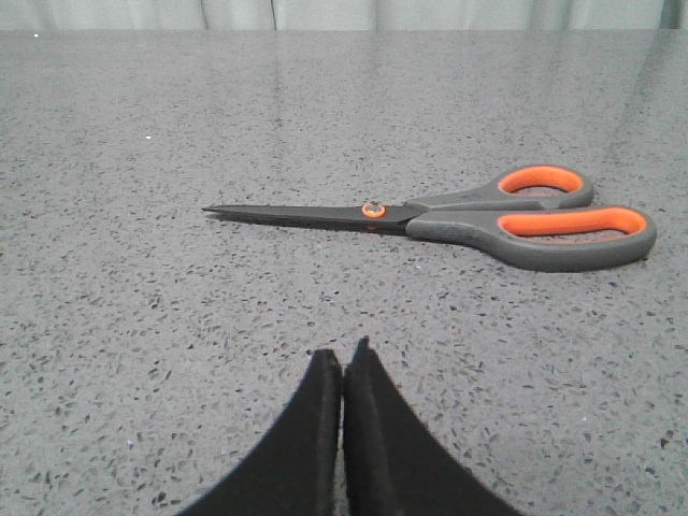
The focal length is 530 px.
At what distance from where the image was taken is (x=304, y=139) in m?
0.33

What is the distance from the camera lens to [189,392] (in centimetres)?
16.8

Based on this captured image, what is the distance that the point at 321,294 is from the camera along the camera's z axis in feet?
0.68

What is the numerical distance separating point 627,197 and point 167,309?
0.742ft

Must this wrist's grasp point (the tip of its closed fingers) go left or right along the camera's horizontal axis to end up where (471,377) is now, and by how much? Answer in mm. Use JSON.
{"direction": "right", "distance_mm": 41}

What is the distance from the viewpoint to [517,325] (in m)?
0.19

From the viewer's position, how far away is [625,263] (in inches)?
8.77

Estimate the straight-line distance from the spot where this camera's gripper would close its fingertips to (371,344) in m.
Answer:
0.07

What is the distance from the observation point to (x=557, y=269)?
21.7 centimetres

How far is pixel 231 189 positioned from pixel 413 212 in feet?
0.32

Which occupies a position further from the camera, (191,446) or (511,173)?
(511,173)

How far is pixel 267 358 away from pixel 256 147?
0.17 meters

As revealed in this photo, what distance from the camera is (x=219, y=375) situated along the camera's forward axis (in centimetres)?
17.4

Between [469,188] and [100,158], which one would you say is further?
[100,158]

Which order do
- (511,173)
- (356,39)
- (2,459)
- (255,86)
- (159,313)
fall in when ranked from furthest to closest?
(356,39) → (255,86) → (511,173) → (159,313) → (2,459)

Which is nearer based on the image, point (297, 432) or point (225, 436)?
point (297, 432)

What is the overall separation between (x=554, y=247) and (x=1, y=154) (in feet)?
1.00

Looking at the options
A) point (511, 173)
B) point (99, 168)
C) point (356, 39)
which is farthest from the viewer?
point (356, 39)

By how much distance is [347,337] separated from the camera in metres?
0.19

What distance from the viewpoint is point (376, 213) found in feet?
0.79

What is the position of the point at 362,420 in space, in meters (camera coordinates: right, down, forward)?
(0.003, 0.030, 0.085)

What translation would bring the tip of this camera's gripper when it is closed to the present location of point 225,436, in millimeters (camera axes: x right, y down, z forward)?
(-35, 25, 39)

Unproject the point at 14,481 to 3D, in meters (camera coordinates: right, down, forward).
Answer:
(-0.090, 0.066, 0.145)

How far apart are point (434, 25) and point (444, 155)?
30.2cm

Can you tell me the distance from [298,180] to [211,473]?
16.8 cm

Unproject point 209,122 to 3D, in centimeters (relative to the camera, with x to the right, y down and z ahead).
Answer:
(-9.0, -7.6, 35.2)

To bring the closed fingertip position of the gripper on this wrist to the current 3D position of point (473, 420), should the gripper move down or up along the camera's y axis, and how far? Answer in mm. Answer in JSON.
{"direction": "down", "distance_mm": 22}
